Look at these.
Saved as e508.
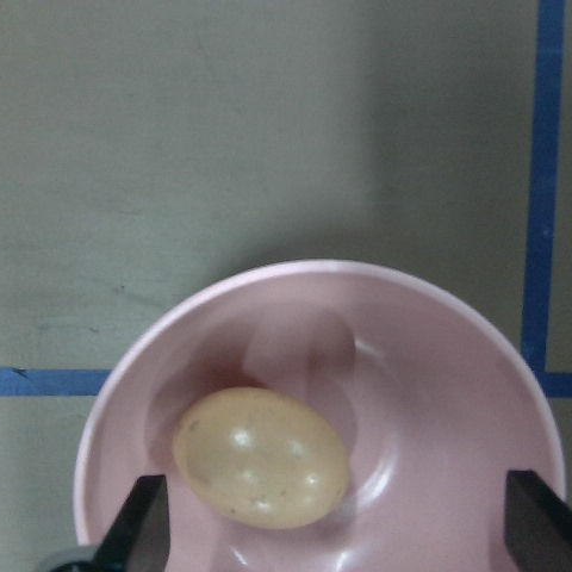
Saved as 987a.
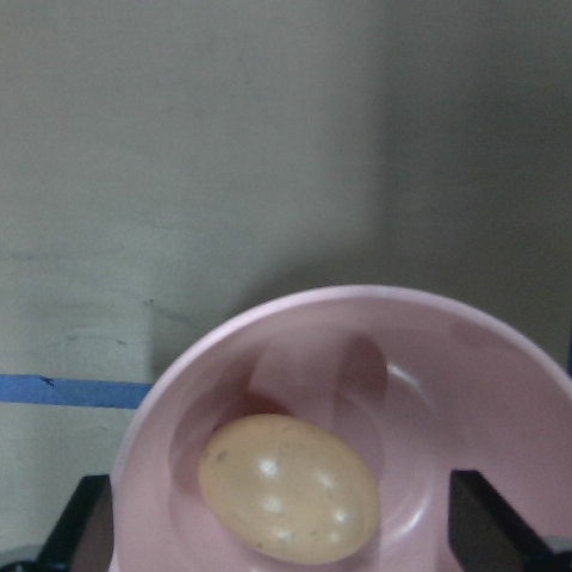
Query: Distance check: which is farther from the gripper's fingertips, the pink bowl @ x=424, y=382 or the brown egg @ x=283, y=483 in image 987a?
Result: pink bowl
